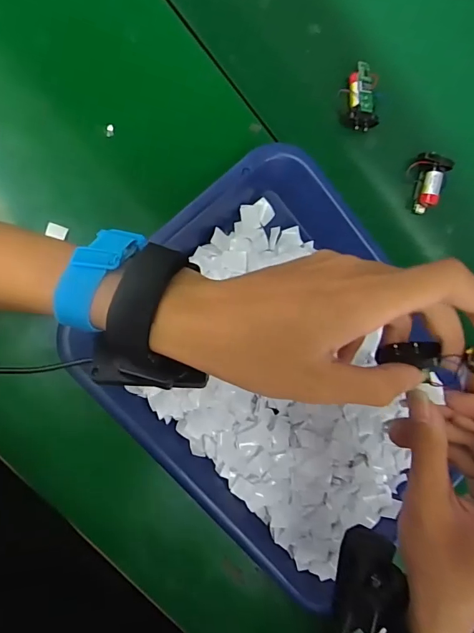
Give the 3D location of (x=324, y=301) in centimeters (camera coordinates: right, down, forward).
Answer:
(3.8, -0.7, 19.0)

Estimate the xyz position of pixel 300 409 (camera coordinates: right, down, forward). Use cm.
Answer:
(5.5, 8.2, 38.0)

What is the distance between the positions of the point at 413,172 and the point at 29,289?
1.160ft

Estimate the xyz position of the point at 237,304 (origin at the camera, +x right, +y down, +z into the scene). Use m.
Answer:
(0.000, -0.006, 0.202)

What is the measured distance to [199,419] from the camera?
35.2 centimetres

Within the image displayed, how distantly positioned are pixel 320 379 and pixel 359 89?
0.961ft

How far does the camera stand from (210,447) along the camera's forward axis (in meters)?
0.364

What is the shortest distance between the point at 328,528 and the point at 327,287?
0.280 meters

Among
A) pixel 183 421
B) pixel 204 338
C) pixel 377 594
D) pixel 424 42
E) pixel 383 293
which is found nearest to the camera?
pixel 383 293

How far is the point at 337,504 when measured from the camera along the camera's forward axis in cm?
38.2

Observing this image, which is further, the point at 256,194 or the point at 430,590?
the point at 256,194

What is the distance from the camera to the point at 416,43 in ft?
1.649

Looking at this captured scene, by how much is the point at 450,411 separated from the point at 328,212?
7.30 inches

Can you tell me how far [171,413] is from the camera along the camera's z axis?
34.6cm

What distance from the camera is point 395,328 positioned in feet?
0.796

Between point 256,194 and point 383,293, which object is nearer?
point 383,293

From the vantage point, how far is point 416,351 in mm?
231

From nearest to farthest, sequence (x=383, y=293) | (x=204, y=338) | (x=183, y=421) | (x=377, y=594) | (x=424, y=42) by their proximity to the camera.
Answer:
(x=383, y=293) → (x=204, y=338) → (x=377, y=594) → (x=183, y=421) → (x=424, y=42)

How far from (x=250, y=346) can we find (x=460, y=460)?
0.169m

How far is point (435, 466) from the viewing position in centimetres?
23.9

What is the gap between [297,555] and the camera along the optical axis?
0.379m

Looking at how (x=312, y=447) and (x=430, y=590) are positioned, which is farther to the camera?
(x=312, y=447)

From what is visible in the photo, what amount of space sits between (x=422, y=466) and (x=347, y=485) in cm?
15.3
